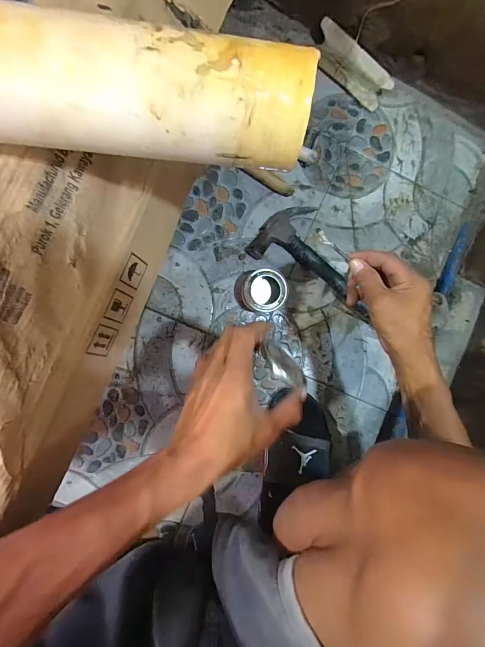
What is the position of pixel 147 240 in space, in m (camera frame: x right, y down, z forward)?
(-0.077, -0.067, 0.263)

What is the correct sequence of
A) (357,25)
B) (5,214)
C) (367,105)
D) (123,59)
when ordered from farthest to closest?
(367,105) > (357,25) > (5,214) > (123,59)

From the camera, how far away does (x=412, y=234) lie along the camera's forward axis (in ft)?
1.948

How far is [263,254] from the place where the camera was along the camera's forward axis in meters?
0.544

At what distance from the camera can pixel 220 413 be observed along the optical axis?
0.266m

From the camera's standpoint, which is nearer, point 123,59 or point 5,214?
point 123,59

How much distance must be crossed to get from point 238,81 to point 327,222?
18.24 inches

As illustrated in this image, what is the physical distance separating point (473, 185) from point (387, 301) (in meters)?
0.431

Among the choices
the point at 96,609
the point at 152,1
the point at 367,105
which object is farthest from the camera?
the point at 367,105

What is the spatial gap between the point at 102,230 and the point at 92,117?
0.085 metres

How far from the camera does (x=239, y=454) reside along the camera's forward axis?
265 mm

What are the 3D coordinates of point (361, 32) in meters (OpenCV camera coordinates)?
(0.193, -0.471, 0.521)

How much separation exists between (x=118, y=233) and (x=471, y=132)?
679mm

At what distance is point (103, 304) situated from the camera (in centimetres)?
23.7

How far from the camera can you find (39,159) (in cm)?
19.0

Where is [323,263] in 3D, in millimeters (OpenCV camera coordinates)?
(137, -101, 544)

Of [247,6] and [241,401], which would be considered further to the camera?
[247,6]

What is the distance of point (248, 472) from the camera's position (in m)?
0.557

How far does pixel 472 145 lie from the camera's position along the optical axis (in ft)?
1.932

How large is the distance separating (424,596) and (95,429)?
515mm

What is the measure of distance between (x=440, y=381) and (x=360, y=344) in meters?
0.244

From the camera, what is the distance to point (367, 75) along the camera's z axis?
0.533m
